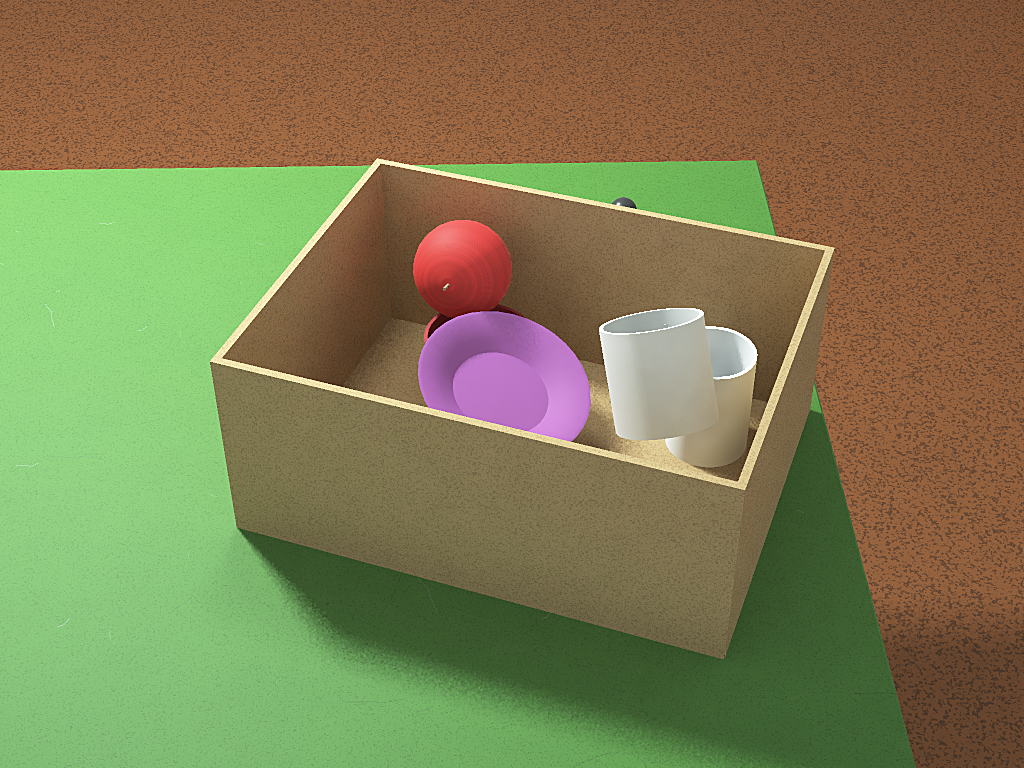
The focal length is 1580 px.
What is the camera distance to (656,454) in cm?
132.0

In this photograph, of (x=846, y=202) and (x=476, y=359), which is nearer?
(x=476, y=359)

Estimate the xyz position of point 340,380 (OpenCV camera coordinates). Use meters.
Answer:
(-0.151, -0.003, 1.384)

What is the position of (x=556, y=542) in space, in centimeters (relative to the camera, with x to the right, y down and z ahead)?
(3.2, 11.5, 113.9)

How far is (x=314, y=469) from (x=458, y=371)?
0.500ft

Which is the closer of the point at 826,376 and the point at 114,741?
the point at 114,741

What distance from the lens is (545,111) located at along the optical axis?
3003 mm

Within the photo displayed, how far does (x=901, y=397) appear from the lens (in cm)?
234.5

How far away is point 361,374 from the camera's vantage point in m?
1.404

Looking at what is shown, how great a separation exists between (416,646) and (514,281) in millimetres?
371

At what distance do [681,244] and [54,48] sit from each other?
7.410 feet

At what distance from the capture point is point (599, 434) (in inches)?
52.76

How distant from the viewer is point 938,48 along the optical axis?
3.192 m

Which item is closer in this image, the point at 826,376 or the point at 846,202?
the point at 826,376

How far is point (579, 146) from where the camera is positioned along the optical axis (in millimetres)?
2903

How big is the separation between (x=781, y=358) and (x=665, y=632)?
29.7 centimetres

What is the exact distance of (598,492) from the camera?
3.587 feet
